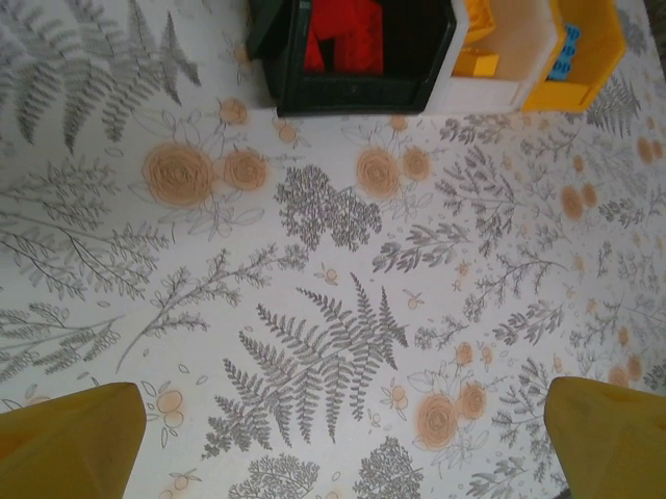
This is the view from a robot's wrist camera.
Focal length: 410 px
<question>Is the gap between the camera and the spot at pixel 522,175 smaller than 0.2 m?</question>
<answer>no</answer>
<question>Could you work out the distance between the spot at pixel 398,435 and the spot at pixel 395,139? Use a full sentence.</question>
<answer>The estimated distance from the spot at pixel 395,139 to the spot at pixel 398,435 is 0.226 m.</answer>
<question>distance camera the spot at pixel 395,139
Use a full sentence.</question>
<answer>The estimated depth of the spot at pixel 395,139 from the camera is 0.331 m.</answer>
